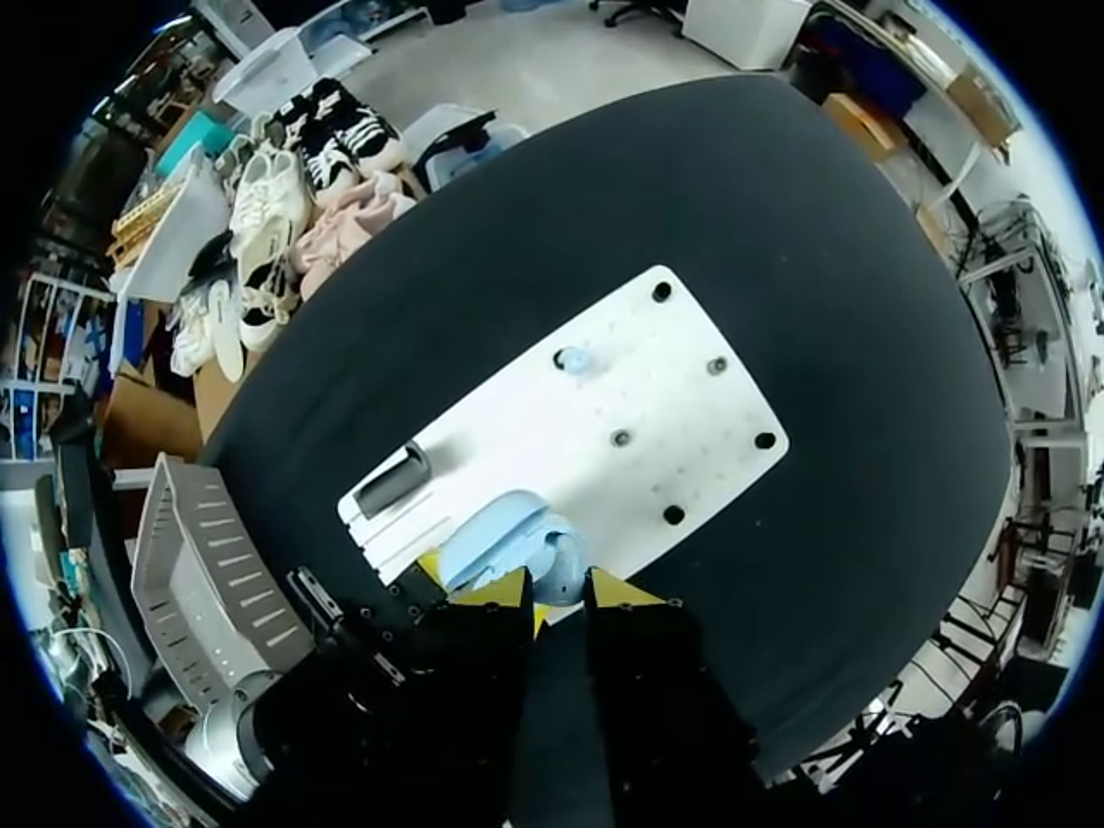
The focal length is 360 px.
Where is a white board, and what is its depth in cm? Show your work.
Position in the image: (535, 430)
Edge pixels: (493, 377), (635, 572)
Apparent size = sqrt((635 - 493)^2 + (572 - 377)^2) = 241 px
Physical size ≈ 15.8 cm
Distance = focal length * physical size / apparent size = 360 * 15.8 / 241 = 23.6 cm
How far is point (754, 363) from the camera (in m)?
0.230
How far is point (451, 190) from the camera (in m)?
0.245
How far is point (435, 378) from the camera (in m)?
0.242
